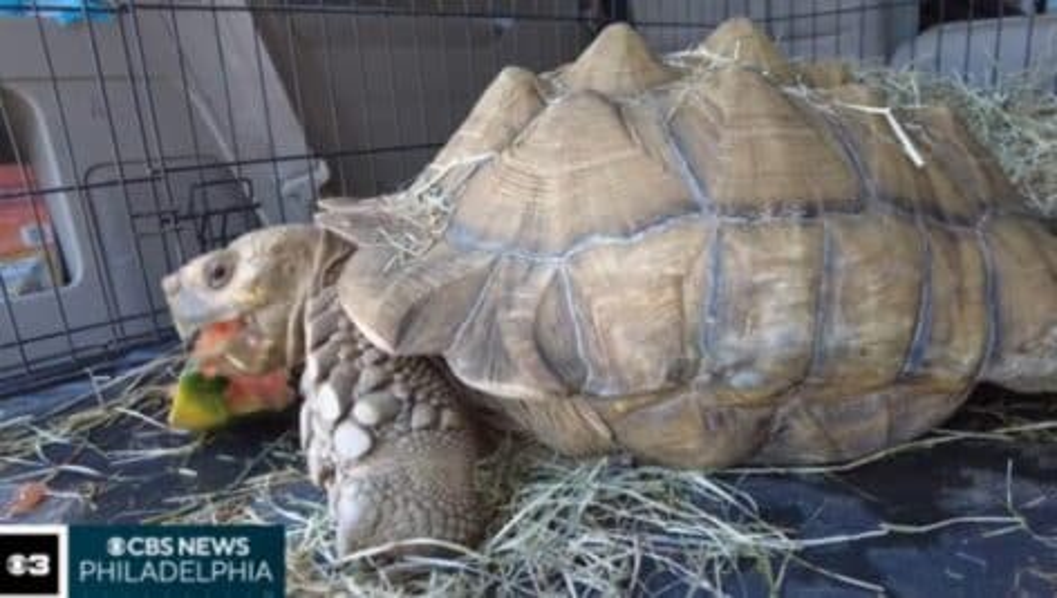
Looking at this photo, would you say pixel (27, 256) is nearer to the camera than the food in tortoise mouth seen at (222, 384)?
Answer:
no
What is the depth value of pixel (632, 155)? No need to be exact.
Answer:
0.61m
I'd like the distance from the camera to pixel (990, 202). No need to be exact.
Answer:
0.65m
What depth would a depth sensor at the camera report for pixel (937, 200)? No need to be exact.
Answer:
0.63m
